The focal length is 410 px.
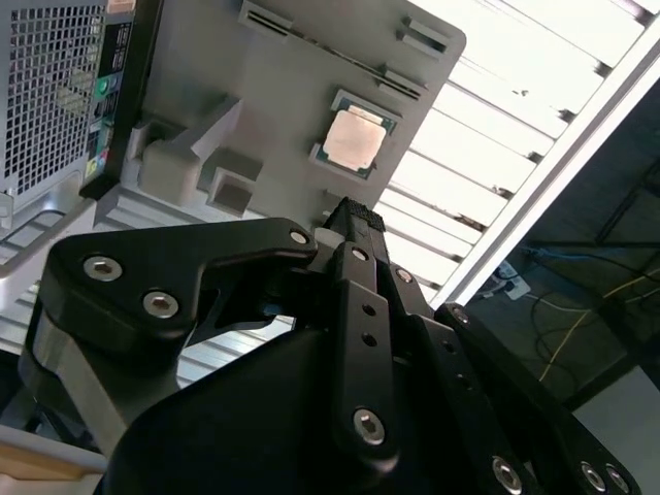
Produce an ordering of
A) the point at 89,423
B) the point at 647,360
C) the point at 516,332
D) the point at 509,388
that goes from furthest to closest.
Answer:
the point at 516,332 > the point at 647,360 > the point at 509,388 > the point at 89,423

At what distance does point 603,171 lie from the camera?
120.2 cm

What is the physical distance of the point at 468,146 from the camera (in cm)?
35.3

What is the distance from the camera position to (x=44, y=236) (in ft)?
0.916

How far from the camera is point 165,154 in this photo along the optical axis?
0.218m

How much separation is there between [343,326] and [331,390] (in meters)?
0.017

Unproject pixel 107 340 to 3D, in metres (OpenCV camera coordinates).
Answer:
(-0.038, 0.016, 0.069)

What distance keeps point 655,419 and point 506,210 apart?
1.604 m

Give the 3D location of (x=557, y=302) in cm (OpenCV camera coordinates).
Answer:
(81.3, 20.6, 144.0)

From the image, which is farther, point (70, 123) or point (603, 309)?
point (603, 309)

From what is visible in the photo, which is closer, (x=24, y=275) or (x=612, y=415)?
(x=24, y=275)

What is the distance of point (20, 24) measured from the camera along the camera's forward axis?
192mm

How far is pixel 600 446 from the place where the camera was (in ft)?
0.304

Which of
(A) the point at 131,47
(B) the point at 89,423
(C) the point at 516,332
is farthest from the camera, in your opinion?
(C) the point at 516,332

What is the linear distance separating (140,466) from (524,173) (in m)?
0.380

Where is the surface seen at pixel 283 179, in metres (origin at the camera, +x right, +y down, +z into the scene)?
(-0.041, -0.058, 0.369)

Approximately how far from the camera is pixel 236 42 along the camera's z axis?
31.1 centimetres

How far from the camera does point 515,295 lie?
1.426 metres

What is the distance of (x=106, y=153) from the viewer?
1.144ft

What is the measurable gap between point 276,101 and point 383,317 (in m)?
0.279

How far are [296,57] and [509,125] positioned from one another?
0.185 meters

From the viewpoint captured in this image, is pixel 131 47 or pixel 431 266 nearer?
pixel 131 47
